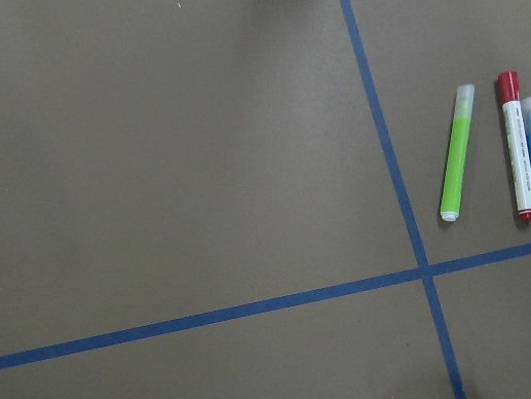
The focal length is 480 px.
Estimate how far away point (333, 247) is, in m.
0.421
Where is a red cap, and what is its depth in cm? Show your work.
Pixel: (507, 80)
Endpoints: (507, 71), (509, 101)
Size in pixels = √((509 − 507)² + (101 − 71)²) = 30 px
Real size ≈ 3.0 cm
Depth = focal length × real size / size in pixels = 480 × 3.0 / 30 = 48.0 cm
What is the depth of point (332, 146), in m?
0.439
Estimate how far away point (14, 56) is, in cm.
43.1
